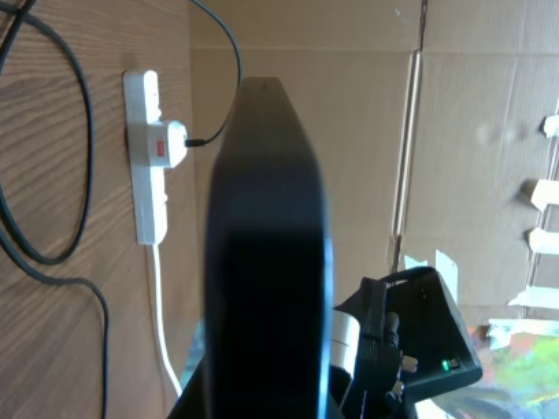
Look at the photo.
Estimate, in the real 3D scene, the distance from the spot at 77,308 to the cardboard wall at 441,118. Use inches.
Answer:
30.5 in
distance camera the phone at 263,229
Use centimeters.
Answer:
5.5 cm
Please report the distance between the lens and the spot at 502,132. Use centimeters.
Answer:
91.4 cm
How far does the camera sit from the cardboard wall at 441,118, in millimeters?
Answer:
904 mm
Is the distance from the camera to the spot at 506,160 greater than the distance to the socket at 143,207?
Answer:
Yes
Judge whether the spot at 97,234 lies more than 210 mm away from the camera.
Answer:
Yes
